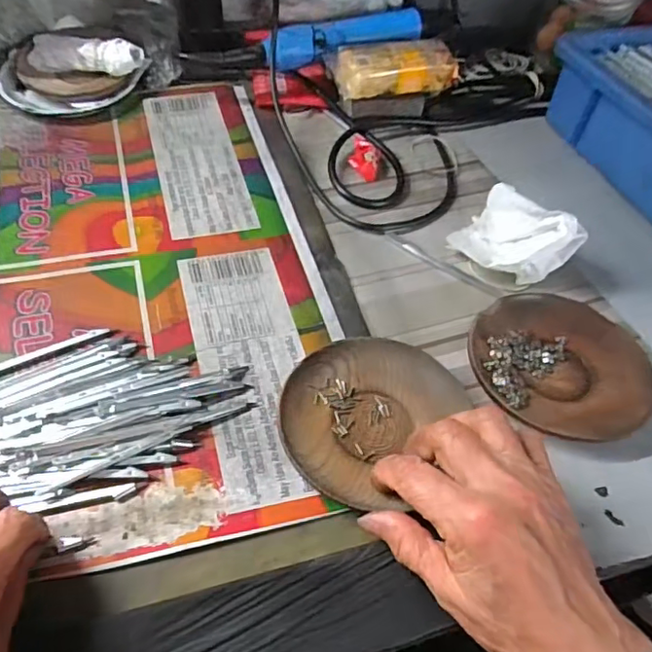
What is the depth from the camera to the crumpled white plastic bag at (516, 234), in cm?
43.0
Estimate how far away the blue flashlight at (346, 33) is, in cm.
54.5
